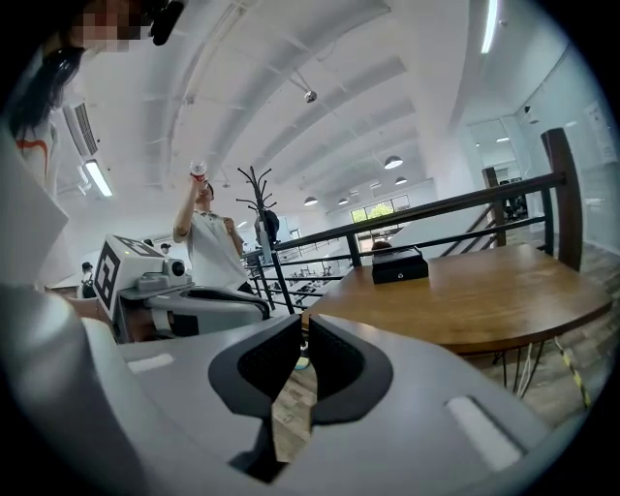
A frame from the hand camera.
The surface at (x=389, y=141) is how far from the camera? About 3712mm.
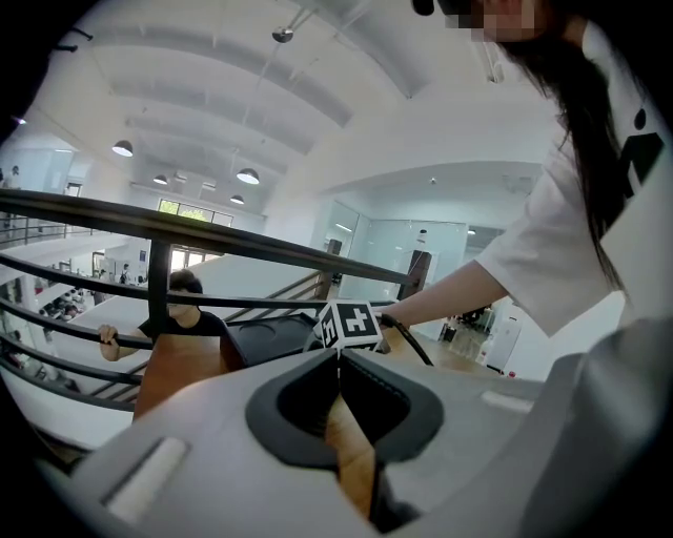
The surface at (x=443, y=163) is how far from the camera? About 1141mm.
